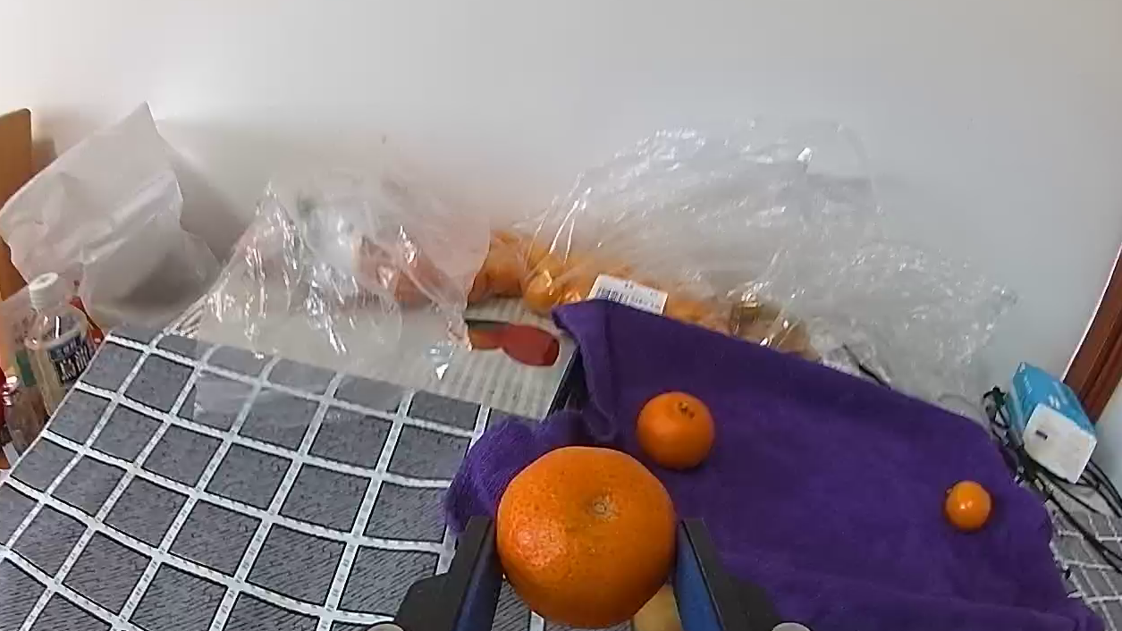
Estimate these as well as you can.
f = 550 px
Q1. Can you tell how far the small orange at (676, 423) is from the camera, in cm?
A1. 28.0 centimetres, roughly.

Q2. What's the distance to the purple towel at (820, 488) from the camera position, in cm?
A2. Looks like 30.8 centimetres.

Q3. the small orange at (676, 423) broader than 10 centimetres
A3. No.

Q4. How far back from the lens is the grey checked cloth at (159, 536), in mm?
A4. The camera is 182 millimetres from the grey checked cloth at (159, 536).

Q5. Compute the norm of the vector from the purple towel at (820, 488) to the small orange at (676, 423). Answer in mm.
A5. approx 107 millimetres

